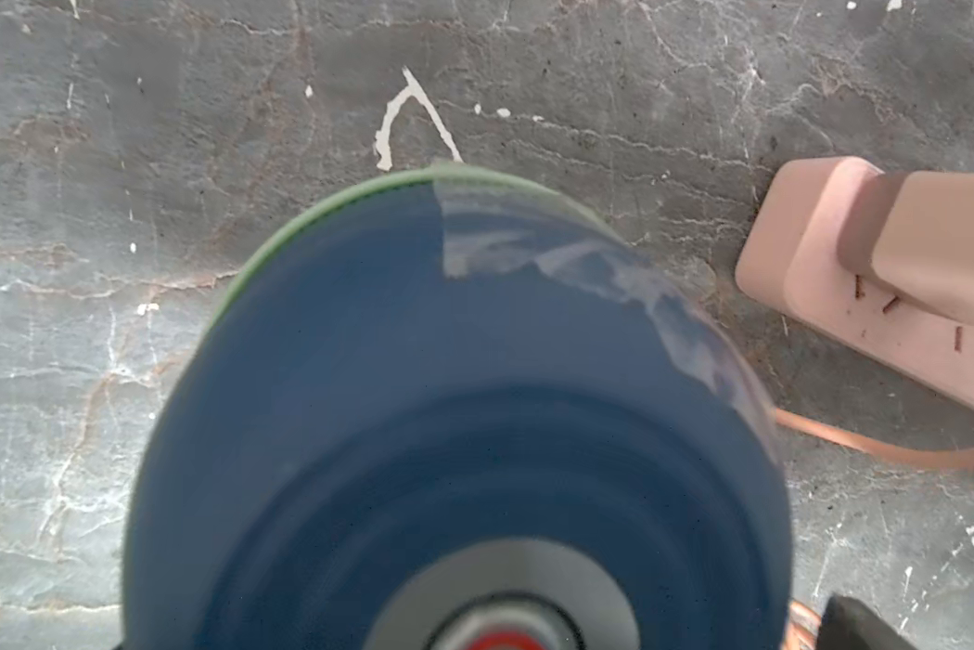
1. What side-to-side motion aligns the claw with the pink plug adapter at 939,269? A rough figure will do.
Right 10 cm.
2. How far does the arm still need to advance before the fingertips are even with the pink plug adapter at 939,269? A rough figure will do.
Approx. 7 cm.
